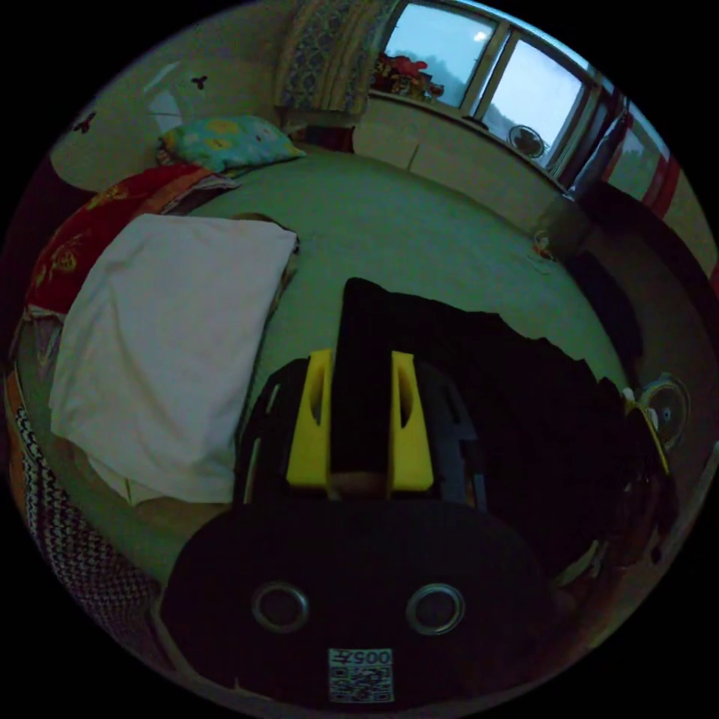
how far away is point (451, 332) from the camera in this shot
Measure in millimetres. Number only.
378
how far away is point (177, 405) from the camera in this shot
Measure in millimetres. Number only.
175
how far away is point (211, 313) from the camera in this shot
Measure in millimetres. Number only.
229
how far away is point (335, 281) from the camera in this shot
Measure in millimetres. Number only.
384
